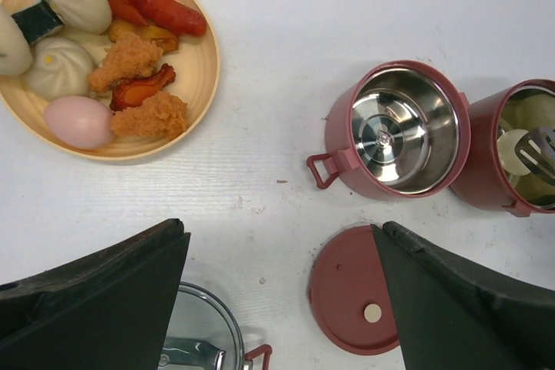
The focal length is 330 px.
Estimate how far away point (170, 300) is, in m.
0.131
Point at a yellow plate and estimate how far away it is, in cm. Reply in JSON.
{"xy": [193, 61], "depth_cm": 35.0}
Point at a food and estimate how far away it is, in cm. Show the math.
Pixel: (75, 115)
Edges: (46, 123), (109, 123)
Size in pixels = 109 - 46 = 63 px
Actual size ≈ 5.2 cm
Depth = focal length * actual size / size in pixels = 330 * 5.2 / 63 = 27.2 cm
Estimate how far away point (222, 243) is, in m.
0.353
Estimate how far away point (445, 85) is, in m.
0.363
